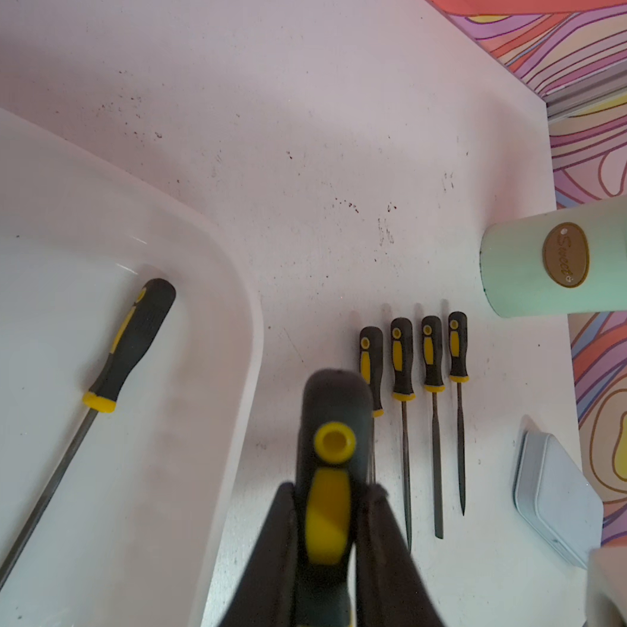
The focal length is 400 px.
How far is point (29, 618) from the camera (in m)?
0.165
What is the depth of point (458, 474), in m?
0.376
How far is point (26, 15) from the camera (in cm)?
18.8
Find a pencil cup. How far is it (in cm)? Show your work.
Location: (575, 259)
Endpoints: (572, 207), (585, 311)
Size in pixels = sqrt((585 - 572)^2 + (311 - 207)^2) = 105 px
Real size ≈ 9.6 cm
Distance from the camera = focal length * real size / size in pixels = 400 * 9.6 / 105 = 36.6 cm
